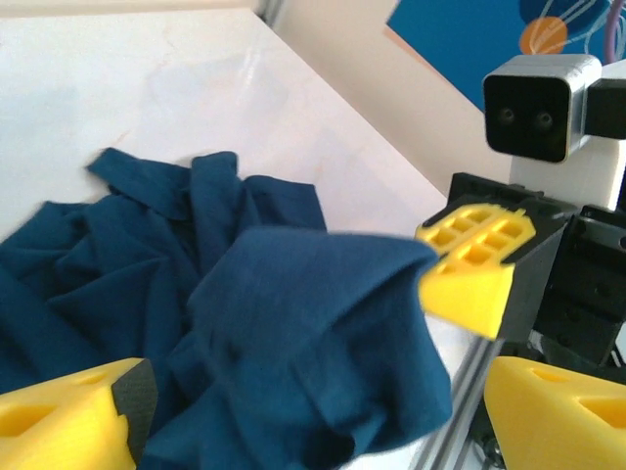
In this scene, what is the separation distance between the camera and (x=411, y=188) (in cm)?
66.0

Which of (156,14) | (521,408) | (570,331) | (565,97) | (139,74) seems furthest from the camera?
(156,14)

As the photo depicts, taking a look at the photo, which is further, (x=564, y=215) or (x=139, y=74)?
(x=139, y=74)

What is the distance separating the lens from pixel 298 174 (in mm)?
551

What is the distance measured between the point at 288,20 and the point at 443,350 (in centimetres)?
71.5

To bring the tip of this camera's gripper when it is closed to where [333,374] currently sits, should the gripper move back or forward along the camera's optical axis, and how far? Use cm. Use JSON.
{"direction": "forward", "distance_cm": 6.9}

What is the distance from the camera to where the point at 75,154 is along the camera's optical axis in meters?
0.410

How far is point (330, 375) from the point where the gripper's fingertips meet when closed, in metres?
0.073

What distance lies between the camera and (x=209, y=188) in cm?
41.2

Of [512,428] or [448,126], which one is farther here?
[448,126]

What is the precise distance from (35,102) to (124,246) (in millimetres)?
238

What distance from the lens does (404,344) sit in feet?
0.510

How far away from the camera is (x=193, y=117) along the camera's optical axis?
20.59 inches

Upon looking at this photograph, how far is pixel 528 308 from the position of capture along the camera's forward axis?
6.70 inches

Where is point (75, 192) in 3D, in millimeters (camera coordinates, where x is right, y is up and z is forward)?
(-241, 43, 386)

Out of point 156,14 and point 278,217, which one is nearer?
point 278,217

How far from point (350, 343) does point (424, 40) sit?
65.9cm

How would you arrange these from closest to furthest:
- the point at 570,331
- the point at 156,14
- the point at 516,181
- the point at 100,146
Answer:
the point at 570,331, the point at 516,181, the point at 100,146, the point at 156,14

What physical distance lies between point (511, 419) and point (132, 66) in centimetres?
59.6

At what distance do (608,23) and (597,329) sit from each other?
0.552m

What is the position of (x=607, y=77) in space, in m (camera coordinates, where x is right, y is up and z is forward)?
(0.121, 0.065, 0.157)

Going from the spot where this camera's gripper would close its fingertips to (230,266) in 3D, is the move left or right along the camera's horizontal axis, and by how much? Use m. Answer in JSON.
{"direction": "left", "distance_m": 0.036}

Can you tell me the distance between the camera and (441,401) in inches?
6.38

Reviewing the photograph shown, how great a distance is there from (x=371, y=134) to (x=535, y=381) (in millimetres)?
662

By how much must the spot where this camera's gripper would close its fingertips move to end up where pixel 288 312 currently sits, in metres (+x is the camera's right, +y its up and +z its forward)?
(-0.011, 0.005, 0.051)

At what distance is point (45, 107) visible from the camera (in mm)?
426

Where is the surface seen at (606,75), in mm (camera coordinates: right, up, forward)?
(122, 66, 159)
